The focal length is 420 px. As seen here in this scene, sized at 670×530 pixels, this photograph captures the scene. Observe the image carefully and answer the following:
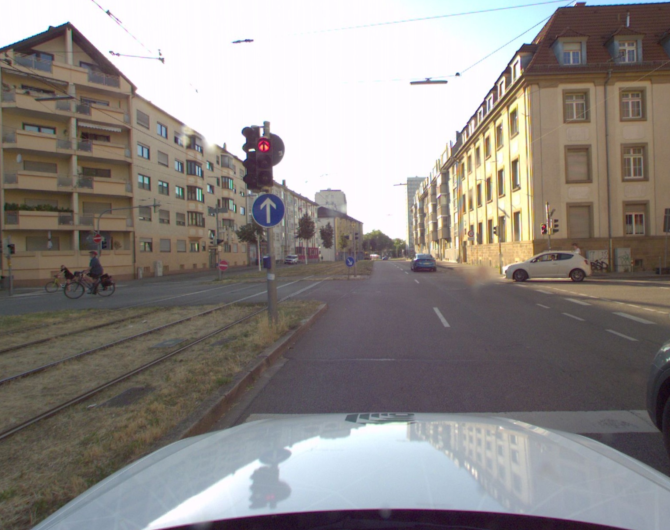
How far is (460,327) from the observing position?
327 inches

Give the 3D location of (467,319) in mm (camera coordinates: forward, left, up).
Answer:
(9411, -3065, -1210)

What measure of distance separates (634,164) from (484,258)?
45.7 ft

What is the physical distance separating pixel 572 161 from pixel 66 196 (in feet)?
119

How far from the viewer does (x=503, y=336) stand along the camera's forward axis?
739 centimetres

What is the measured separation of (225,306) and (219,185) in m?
46.6

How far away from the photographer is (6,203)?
32335 mm

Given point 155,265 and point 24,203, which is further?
point 155,265

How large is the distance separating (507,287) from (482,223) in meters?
20.0

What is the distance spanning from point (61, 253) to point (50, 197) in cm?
482

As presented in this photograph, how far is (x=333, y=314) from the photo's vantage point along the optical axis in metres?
10.5

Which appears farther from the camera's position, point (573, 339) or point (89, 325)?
point (89, 325)

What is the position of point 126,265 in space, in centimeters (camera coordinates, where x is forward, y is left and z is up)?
(3654, 1678, -4)

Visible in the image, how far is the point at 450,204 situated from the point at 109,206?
35.7 m

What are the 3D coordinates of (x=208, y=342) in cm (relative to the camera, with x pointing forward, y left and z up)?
(730, 205, -126)

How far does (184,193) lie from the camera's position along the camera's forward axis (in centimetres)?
4678

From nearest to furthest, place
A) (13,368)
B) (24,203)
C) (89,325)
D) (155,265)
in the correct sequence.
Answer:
(13,368), (89,325), (24,203), (155,265)

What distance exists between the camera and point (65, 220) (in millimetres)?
32846

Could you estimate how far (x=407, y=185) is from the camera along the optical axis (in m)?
41.8

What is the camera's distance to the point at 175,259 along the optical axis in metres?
44.5

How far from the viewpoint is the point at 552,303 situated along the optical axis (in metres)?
11.5

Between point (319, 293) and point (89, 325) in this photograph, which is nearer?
point (89, 325)

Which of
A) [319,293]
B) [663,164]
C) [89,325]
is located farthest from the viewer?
[663,164]
